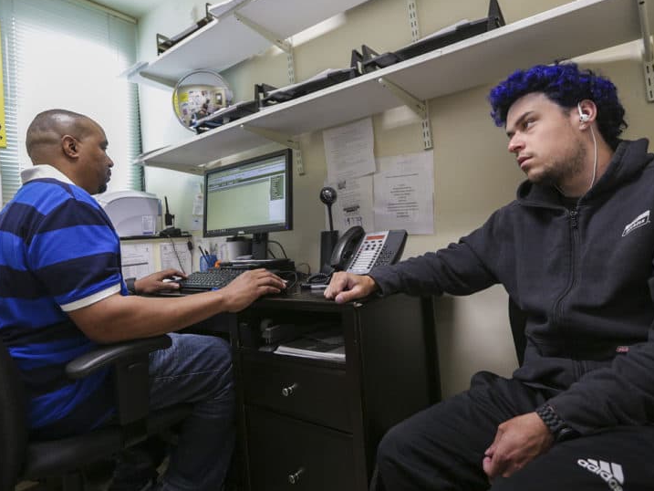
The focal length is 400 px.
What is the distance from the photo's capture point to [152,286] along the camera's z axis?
1.47 metres

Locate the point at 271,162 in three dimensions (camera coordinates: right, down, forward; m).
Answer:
(-0.23, -0.34, 1.60)

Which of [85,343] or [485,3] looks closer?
[85,343]

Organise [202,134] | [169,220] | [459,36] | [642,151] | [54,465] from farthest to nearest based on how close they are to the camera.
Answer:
1. [169,220]
2. [202,134]
3. [459,36]
4. [642,151]
5. [54,465]

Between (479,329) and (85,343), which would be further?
(479,329)

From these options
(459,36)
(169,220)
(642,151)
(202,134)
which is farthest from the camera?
(169,220)

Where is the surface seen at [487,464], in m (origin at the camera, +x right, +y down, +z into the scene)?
(0.32, 0.44, 0.82)

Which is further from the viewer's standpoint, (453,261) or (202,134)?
(202,134)

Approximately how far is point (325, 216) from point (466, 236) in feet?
2.27

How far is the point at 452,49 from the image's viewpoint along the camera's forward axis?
1148 mm

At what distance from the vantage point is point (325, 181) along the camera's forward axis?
1768 millimetres

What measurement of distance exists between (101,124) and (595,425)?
2.63m

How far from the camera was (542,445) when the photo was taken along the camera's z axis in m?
0.79

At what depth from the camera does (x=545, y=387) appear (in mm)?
969

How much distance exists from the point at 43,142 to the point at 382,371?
123 centimetres

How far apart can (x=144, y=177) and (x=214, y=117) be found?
116 centimetres

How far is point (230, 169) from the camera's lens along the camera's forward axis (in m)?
1.74

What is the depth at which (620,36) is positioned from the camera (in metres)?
1.19

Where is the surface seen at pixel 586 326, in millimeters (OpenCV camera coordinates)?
(549, 174, 914)

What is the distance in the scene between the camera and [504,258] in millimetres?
1124

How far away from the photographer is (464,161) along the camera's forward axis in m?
1.46

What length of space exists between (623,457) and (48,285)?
3.94ft

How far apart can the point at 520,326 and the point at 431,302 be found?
35cm
